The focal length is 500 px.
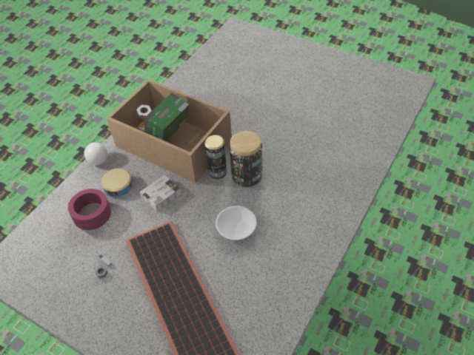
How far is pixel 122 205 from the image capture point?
139.9 cm

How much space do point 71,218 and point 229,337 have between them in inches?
22.15

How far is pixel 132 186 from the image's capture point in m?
1.431

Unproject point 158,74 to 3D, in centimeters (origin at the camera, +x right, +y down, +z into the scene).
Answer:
(-45.4, -59.4, 287.5)

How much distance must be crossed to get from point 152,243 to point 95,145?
37.0 centimetres

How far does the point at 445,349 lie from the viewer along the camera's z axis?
180.0cm

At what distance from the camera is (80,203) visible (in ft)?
4.535

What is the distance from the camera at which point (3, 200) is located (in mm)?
2331

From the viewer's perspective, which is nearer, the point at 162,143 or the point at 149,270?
the point at 149,270

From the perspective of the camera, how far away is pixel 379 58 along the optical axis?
9.455 ft

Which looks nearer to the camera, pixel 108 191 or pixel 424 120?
pixel 108 191

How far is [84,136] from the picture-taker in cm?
257.7

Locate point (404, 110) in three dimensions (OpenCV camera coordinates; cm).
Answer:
(53.2, -21.4, 159.3)

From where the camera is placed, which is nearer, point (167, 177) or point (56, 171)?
point (167, 177)

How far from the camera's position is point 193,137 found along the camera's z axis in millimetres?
1551

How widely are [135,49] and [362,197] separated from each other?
2.094 meters

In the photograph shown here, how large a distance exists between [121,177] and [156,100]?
316 millimetres
